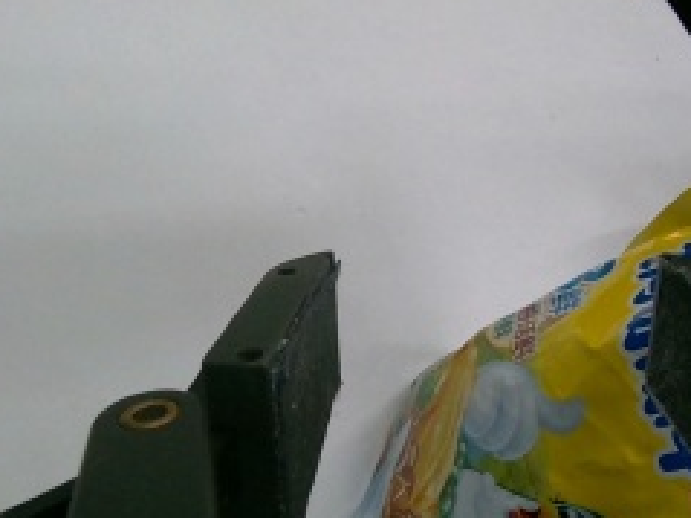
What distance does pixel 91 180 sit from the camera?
22.3cm

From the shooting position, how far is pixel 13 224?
0.204 metres

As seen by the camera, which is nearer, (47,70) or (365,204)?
(47,70)

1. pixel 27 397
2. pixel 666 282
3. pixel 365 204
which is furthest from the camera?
pixel 365 204

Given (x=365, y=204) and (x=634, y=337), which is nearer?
(x=634, y=337)

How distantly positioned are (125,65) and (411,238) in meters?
0.131

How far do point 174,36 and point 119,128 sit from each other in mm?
58

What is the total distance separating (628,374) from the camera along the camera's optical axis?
0.429ft

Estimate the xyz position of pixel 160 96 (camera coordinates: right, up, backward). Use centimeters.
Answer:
(-6.9, 6.1, -25.4)

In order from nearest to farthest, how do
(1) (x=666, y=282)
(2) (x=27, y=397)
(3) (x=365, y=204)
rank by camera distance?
(1) (x=666, y=282), (2) (x=27, y=397), (3) (x=365, y=204)

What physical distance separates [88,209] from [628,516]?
0.184m

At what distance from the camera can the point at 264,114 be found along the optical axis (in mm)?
274

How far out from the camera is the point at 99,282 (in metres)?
0.207

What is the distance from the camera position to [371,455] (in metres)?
0.218

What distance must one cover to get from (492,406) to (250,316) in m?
0.095

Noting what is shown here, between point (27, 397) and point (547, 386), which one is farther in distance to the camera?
point (27, 397)

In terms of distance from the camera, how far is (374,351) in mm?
241

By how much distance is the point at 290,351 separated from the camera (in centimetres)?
8.0

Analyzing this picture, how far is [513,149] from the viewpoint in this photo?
351 mm

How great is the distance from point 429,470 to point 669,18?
0.572m

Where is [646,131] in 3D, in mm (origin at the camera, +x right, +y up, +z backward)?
(222, 95, -442)

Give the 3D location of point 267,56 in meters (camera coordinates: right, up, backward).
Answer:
(-0.033, 0.090, -0.293)

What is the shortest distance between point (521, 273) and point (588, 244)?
0.066 m
